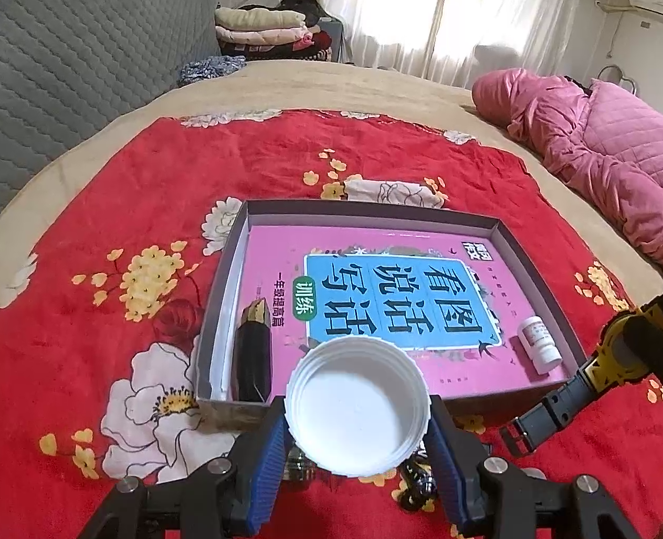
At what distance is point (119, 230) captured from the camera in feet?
1.029

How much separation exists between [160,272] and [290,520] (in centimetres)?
24.6

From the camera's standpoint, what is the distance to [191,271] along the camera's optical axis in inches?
10.99

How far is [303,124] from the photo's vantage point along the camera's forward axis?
572mm

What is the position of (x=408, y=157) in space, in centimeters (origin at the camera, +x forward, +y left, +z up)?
(53.3, -13.0, 20.0)

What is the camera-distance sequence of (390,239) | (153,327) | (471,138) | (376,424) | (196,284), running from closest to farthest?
(376,424) < (153,327) < (196,284) < (390,239) < (471,138)

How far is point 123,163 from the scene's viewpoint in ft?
1.454

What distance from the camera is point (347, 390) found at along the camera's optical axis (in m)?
0.106

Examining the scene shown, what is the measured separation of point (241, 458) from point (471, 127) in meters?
1.006

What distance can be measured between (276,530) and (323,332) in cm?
14.9

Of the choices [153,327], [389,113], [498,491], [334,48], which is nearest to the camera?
[498,491]

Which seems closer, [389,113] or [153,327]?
[153,327]

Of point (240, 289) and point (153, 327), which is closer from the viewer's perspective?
point (153, 327)

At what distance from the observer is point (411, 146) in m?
0.565

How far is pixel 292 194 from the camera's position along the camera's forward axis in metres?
0.395

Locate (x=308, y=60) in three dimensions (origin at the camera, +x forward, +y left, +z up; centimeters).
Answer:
(146.4, 14.3, 112.7)

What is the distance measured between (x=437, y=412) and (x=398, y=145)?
1.802 ft

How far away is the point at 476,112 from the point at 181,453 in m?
1.312

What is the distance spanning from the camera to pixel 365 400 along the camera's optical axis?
103 mm

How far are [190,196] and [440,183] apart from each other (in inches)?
14.18

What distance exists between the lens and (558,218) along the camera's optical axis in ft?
1.557

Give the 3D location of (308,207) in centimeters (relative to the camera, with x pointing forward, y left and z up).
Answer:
(34.3, 2.5, 6.7)

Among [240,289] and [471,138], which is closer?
[240,289]
